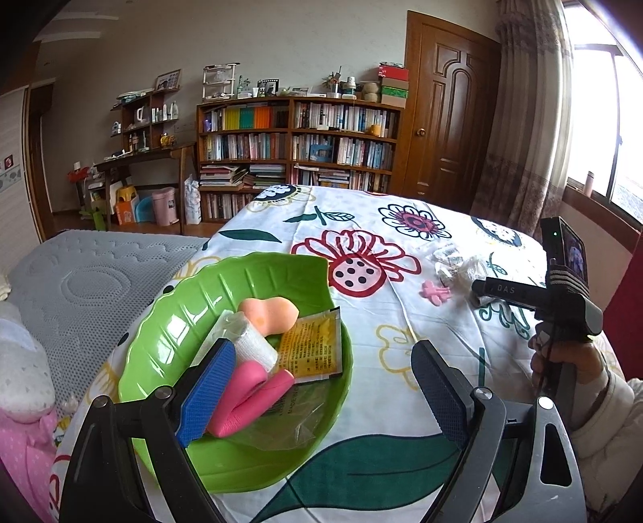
[request] How far is it from the green leaf-shaped tray at (x=169, y=322) over to the spot at (x=324, y=184)? No need to be exact.
[reply] 1.8 metres
[request] Is the separation between the green leaf-shaped tray at (x=169, y=322) and the camera under 0.37 metres?
[reply] yes
[request] Camera distance of the spot at (x=327, y=367)? No need to be exact.
[reply] 0.2 metres
[request] What distance is the spot at (x=172, y=221) from the camera at? No need to be exact.
[reply] 2.0 metres
